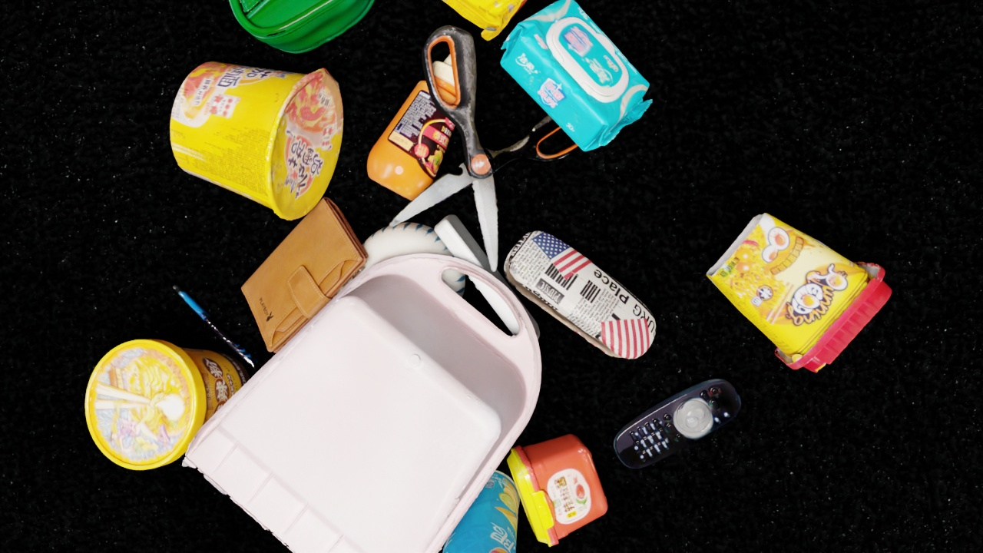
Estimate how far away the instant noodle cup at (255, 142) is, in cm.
65.4
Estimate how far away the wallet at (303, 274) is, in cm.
69.3
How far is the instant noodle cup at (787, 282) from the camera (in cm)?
65.5
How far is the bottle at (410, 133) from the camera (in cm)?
67.4
